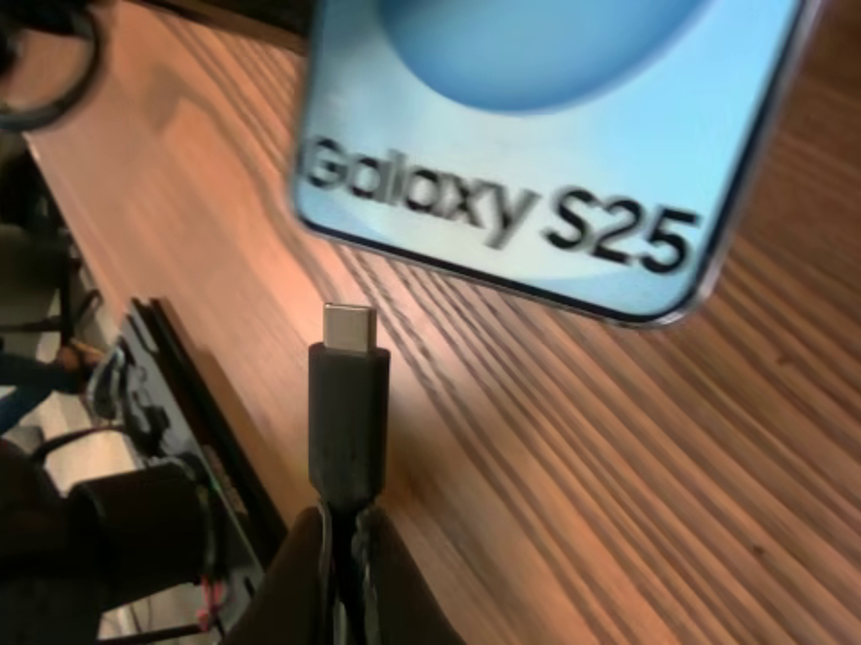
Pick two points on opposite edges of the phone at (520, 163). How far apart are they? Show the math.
Physical size ≈ 6.3 cm
Opposite edges: (298, 163), (754, 163)
Size in the image = 754 − 298 = 456 px
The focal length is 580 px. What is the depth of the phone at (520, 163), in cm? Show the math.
Distance = focal length × physical size ÷ size in the image = 580 × 6.3 ÷ 456 = 8.0 cm
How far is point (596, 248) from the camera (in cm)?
7.7
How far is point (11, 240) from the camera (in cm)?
201.4
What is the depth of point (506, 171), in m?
0.08
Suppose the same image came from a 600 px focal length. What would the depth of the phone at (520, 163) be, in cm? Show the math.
Distance = focal length × physical size ÷ size in the image = 600 × 6.3 ÷ 456 = 8.3 cm
